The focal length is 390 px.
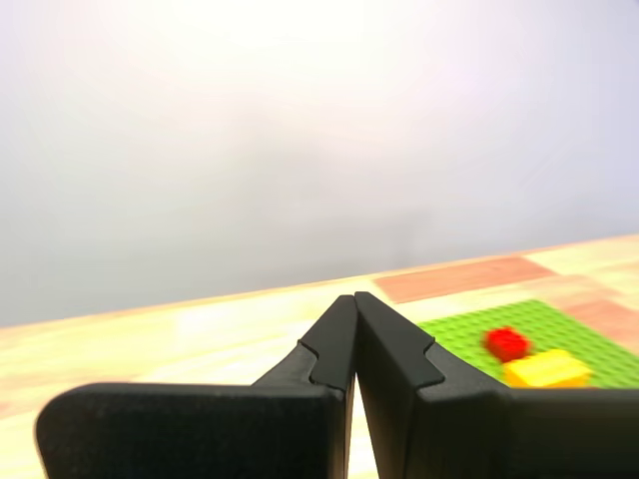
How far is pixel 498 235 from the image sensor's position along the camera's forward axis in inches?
52.85

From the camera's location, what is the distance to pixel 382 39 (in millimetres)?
1009

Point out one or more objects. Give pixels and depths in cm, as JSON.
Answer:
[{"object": "baseplate", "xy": [553, 325], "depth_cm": 45.3}, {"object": "red brick", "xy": [507, 343], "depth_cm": 38.8}, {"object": "yellow brick", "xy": [545, 367], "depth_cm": 35.6}]

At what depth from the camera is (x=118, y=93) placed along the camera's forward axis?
2.805 feet

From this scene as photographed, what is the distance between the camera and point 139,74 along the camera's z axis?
85.8 cm

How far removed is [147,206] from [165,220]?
0.175ft

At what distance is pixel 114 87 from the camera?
850 millimetres

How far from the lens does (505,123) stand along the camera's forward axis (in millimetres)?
1207

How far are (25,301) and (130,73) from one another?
589mm

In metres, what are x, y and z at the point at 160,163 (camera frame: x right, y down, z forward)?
(-0.370, -0.179, 0.926)

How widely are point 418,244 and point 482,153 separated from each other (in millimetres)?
346

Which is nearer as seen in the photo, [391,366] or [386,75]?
[391,366]

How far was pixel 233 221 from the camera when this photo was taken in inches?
40.45

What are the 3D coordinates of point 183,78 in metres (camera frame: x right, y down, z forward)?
(-0.304, -0.365, 0.888)

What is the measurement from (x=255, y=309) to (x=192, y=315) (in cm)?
7.6

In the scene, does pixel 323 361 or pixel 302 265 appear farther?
pixel 302 265

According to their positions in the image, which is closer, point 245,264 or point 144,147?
point 144,147

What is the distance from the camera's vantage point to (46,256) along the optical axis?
0.91 metres
